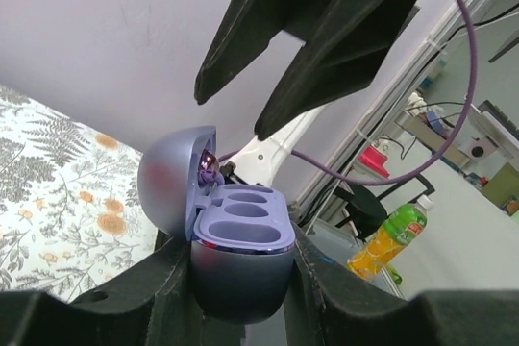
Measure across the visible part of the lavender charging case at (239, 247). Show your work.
Physical size ≈ 5.4 cm
Opposite edges: (172, 133), (276, 310)
Size in the image = √((276 − 172)² + (310 − 133)²) = 205 px
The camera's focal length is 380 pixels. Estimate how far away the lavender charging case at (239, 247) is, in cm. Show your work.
Depth = focal length × physical size / size in the image = 380 × 5.4 / 205 = 10.0 cm
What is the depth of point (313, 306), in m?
0.079
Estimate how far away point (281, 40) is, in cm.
68.5
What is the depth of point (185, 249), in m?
0.109
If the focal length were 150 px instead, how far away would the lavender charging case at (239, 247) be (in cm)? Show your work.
Depth = focal length × physical size / size in the image = 150 × 5.4 / 205 = 4.0 cm
